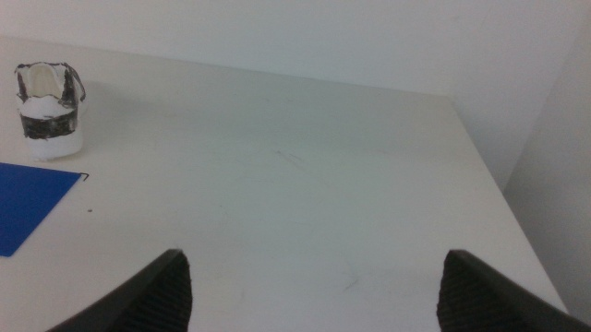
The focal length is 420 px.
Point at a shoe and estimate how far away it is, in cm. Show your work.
Location: (49, 100)
Endpoints: (49, 63), (56, 156)
Apparent size = √((56 − 49)² + (156 − 63)²) = 93 px
Real size ≈ 8.4 cm
Depth = focal length × real size / apparent size = 420 × 8.4 / 93 = 37.9 cm
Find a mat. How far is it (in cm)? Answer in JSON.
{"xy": [28, 203], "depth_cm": 33.4}
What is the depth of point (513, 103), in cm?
64.0
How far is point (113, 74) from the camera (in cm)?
55.3
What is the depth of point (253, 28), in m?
0.591
